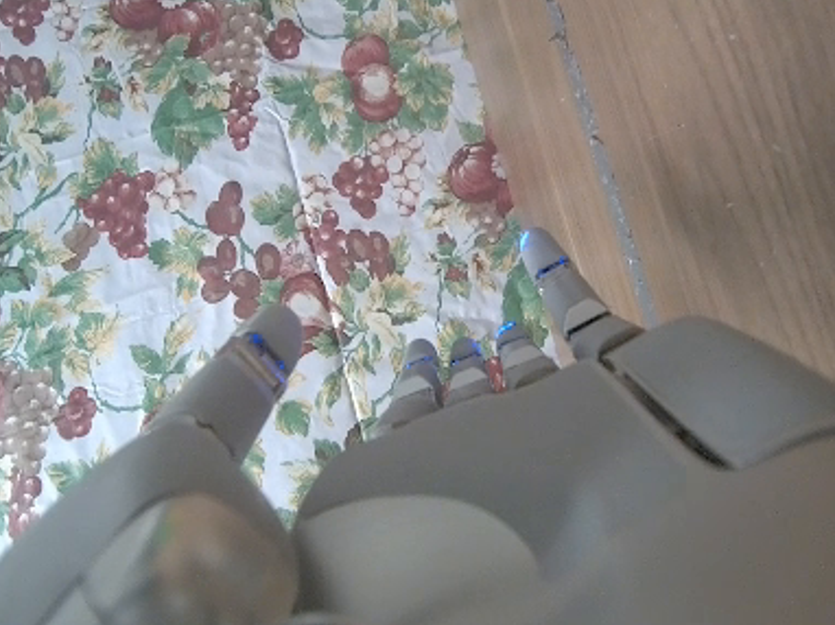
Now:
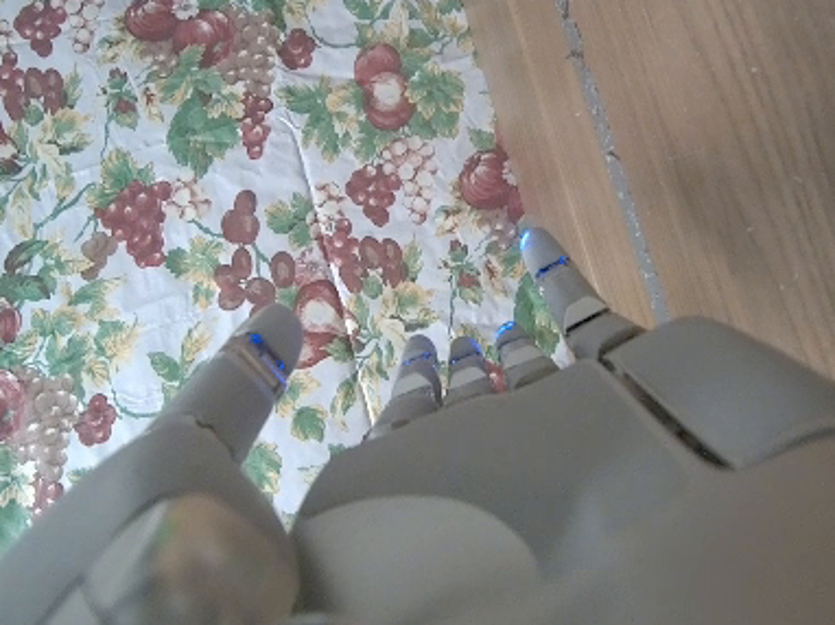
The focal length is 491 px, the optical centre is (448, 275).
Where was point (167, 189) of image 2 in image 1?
[150, 179]
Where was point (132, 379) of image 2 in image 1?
[113, 372]
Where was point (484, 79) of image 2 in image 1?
[473, 72]
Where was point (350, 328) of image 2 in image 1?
[337, 322]
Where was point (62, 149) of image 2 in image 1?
[44, 138]
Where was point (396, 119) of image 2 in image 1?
[385, 111]
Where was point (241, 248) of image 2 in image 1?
[226, 239]
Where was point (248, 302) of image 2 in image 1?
[232, 295]
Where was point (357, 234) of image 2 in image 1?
[344, 227]
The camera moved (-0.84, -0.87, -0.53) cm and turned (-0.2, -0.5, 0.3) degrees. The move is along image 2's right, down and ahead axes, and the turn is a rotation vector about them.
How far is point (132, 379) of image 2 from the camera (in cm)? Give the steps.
Same point in image 1: (113, 372)
Lens distortion: small, but non-square pixels can throw off triangulation
Depth ~ 49.8 cm
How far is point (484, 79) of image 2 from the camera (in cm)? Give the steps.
Same point in image 1: (473, 72)
Lens distortion: small, but non-square pixels can throw off triangulation
Depth ~ 55.1 cm
